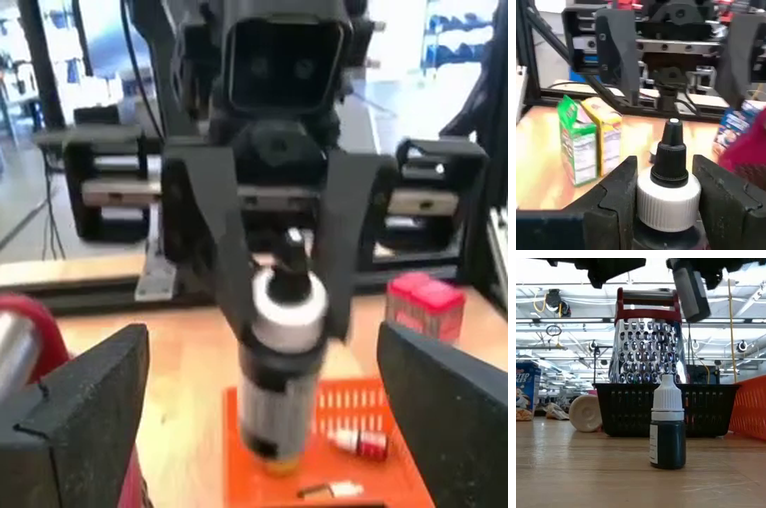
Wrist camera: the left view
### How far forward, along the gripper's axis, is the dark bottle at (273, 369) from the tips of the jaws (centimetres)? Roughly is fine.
4 centimetres.

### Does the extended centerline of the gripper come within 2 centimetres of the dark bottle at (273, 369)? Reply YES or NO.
NO.

